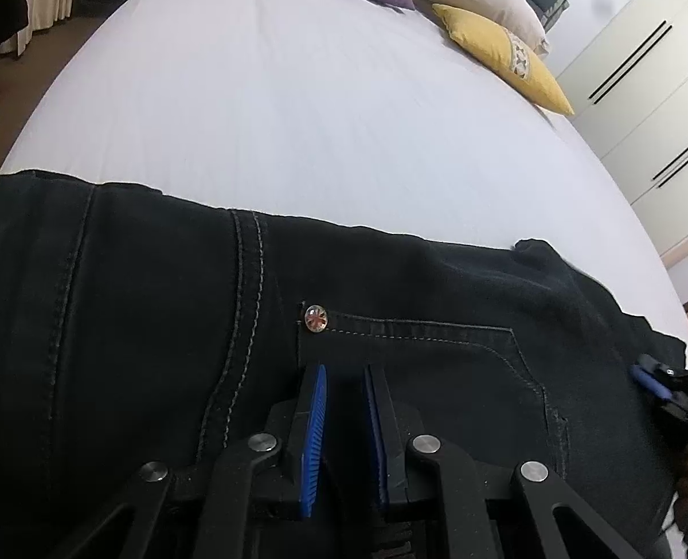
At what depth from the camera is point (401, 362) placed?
0.143m

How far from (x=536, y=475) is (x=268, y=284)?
110mm

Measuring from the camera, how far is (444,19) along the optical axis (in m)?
0.804

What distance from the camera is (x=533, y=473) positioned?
65 millimetres

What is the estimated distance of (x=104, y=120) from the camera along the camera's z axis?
0.158m

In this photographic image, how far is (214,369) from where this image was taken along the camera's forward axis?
110 millimetres

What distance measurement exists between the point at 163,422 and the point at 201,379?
0.79 inches

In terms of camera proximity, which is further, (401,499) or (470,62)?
(470,62)

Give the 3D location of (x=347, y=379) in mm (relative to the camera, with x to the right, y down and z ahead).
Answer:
(1, 37, 129)

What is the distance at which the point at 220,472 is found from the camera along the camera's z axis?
6.6 cm

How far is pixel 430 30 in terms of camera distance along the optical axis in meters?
0.731

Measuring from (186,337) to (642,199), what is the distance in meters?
3.081

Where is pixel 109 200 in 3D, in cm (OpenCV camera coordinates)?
(-9.1, -3.1, 11.3)

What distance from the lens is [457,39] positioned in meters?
0.701

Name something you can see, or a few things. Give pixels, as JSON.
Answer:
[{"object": "white wardrobe", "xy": [685, 88]}, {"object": "white bed", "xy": [266, 88]}]

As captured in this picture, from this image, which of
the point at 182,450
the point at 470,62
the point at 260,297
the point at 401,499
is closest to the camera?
the point at 401,499

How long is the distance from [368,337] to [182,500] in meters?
0.097

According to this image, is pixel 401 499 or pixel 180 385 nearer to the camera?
pixel 401 499
